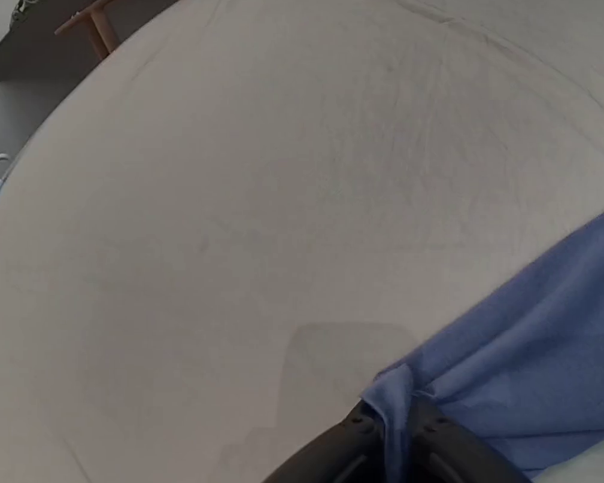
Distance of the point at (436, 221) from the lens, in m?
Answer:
0.14 m
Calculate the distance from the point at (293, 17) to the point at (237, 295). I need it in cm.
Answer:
34 cm
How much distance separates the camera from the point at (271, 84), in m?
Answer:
0.25 m
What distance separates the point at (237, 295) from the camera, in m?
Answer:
0.15 m
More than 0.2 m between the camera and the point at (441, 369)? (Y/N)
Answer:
N
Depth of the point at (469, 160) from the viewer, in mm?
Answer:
156 mm
